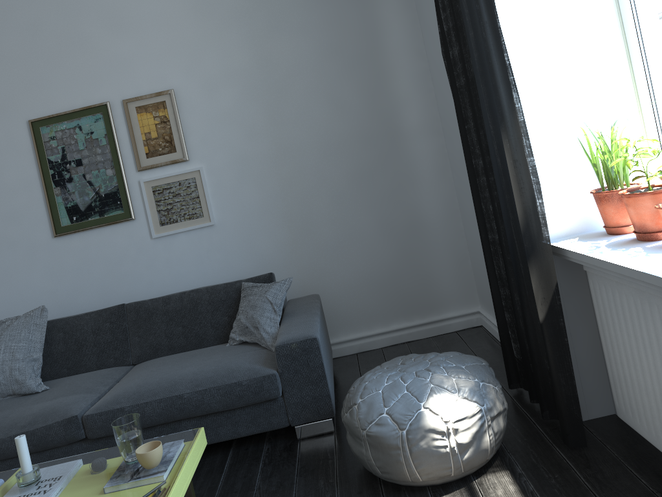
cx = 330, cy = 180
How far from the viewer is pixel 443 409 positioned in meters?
2.11

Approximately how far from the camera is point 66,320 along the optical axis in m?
3.53

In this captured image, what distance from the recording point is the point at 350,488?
7.39ft

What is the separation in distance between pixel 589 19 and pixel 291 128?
2061 millimetres

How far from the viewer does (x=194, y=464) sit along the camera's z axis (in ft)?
6.42

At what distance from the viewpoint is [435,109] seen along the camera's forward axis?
154 inches

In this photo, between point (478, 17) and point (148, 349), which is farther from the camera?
point (148, 349)

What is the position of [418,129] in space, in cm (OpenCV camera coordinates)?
(60, -35, 391)

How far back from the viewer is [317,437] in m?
2.76

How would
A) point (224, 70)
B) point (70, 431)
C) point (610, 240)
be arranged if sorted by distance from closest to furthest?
point (610, 240)
point (70, 431)
point (224, 70)

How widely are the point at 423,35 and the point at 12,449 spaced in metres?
3.33

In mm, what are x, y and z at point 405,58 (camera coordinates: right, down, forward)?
(508, -836, 3906)

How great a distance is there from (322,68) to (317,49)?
0.45 feet

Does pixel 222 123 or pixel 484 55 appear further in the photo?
pixel 222 123

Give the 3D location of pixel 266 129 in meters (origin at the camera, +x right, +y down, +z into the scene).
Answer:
(-0.44, -0.35, 3.90)

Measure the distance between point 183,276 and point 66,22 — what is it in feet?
6.23

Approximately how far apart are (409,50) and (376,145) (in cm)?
69

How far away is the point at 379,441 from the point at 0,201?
3.11m

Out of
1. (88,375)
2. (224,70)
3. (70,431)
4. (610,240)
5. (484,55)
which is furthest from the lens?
(224,70)

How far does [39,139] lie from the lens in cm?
387

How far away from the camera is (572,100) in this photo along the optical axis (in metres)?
2.37

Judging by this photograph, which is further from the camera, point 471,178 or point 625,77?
point 471,178

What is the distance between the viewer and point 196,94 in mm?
3893
